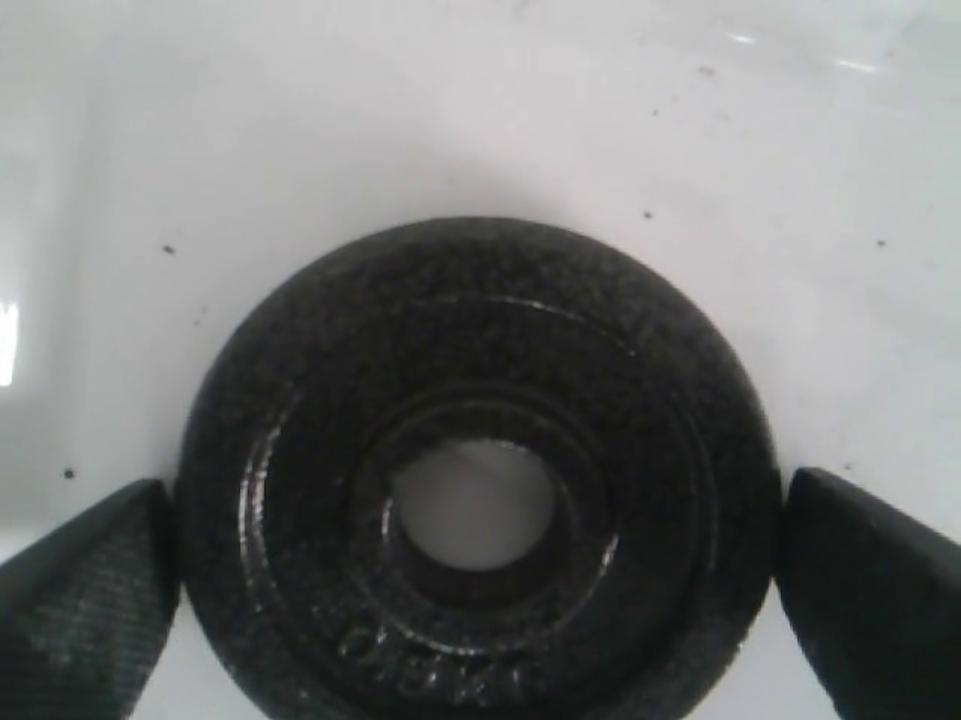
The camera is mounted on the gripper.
### In the frame, which way do you look from the tray at pixel column 452, row 105 to find the black plate at pixel column 272, row 452: down or up?
down

### Using the black plate at pixel column 272, row 452 as the anchor, say whether the tray at pixel column 452, row 105 is right or left of it in the image.
right

